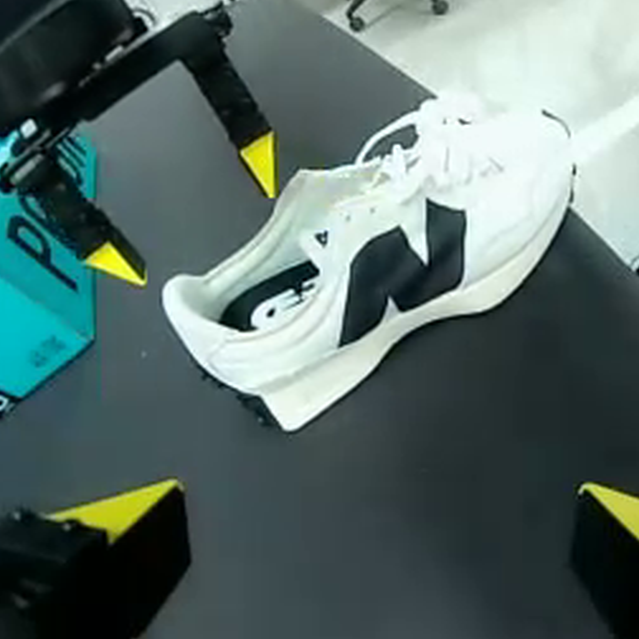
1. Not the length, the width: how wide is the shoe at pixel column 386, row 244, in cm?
11.4 centimetres
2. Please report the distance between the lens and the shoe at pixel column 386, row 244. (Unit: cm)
30.2 centimetres
